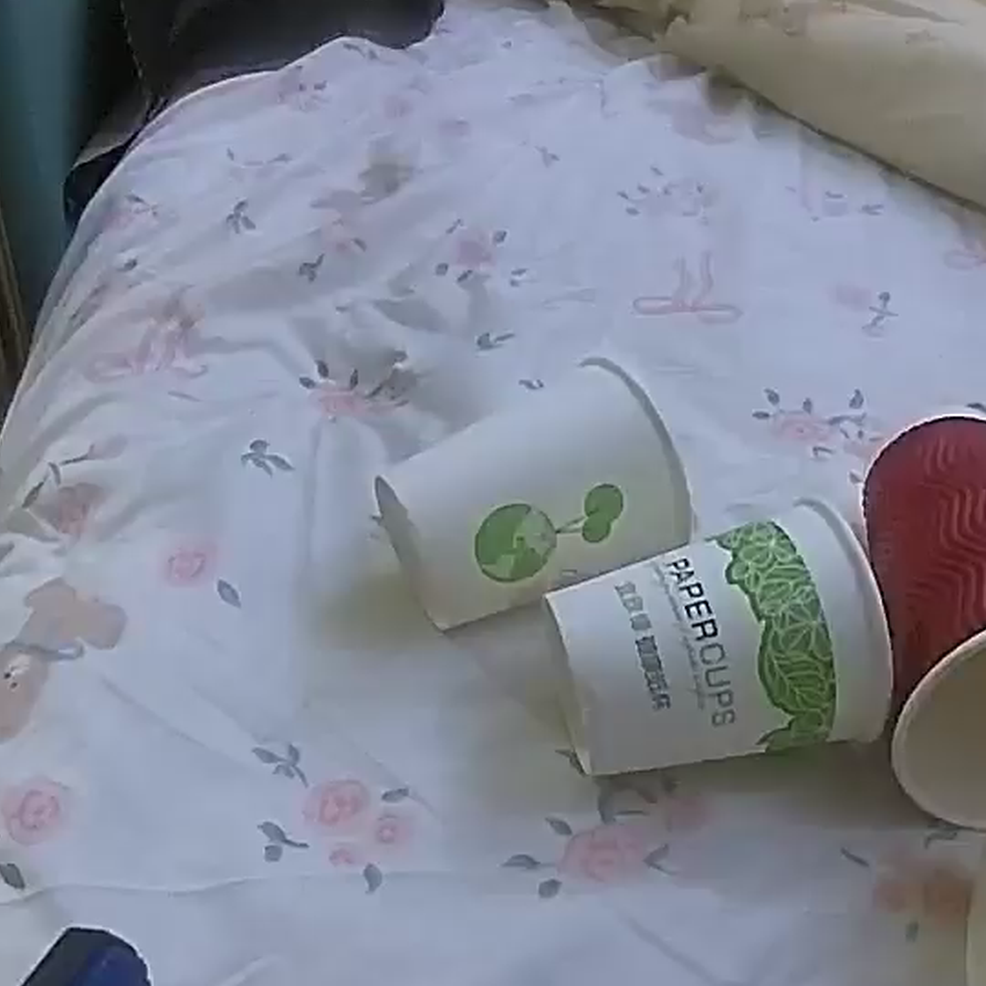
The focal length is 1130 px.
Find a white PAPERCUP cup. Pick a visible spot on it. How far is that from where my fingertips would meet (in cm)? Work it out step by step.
Where the fingertips would meet: at (618, 920), depth ≈ 13.1 cm
White PAPERCUP cup: at (568, 486), depth ≈ 33.5 cm
Forward = object depth − fingertip depth = 33.5 − 13.1 = 20.4 cm
Right of the fingertips ≈ -1.5 cm
Down from the fingertips ≈ -7.7 cm
Straight-line distance = √(forward² + right² + down²) = √(20.4² + (-1.5)² + (-7.7)²) = 21.9 cm
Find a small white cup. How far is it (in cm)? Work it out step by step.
Position in the image: (740, 643)
Edges: (563, 670), (882, 611)
Size in the image = √((882 − 563)² + (670 − 611)²) = 324 px
Real size ≈ 8.6 cm
Depth = focal length × real size / size in the image = 1130 × 8.6 / 324 = 30.0 cm
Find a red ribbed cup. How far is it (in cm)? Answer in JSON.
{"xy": [974, 535], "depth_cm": 31.2}
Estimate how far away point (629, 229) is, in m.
0.535
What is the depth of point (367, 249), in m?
0.502
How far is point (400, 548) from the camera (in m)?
0.352
